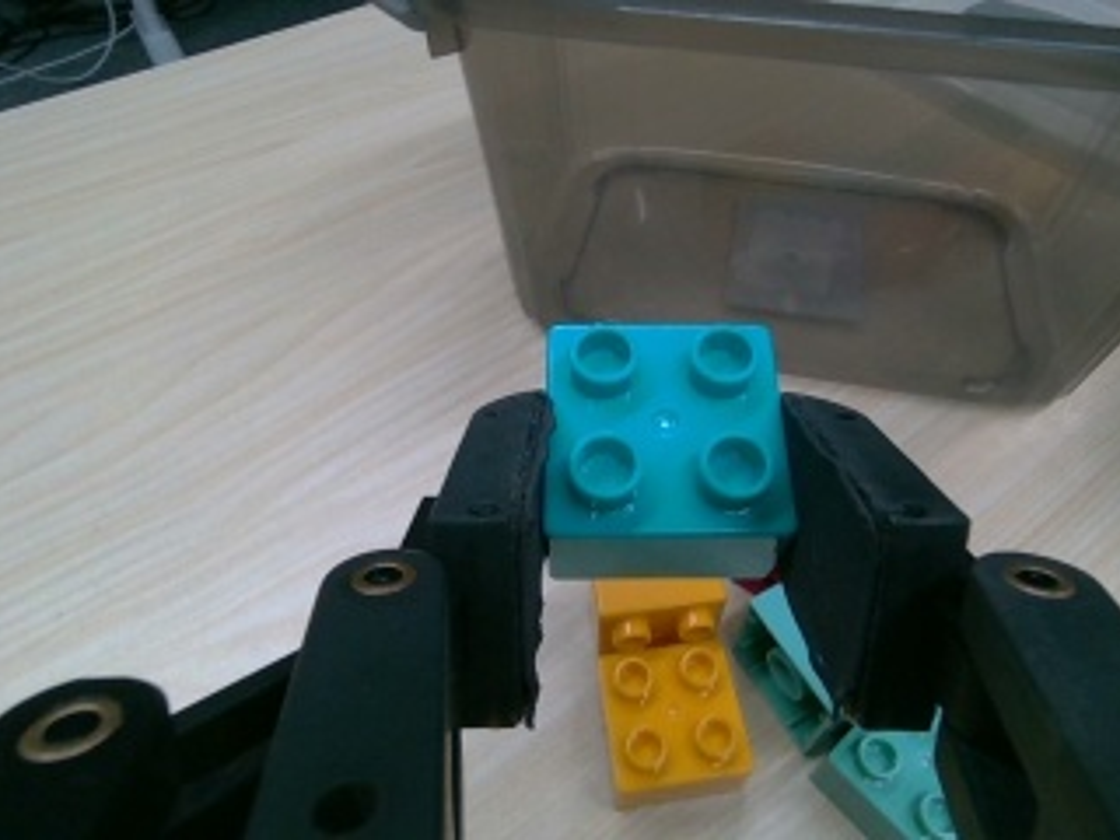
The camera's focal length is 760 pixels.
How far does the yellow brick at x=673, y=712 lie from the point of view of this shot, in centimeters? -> 17.7 cm
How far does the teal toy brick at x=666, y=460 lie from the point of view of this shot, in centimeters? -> 10.2 cm
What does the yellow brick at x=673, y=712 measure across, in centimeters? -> 3.1 cm
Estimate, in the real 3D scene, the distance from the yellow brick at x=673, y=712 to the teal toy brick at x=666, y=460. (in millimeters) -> 99 mm
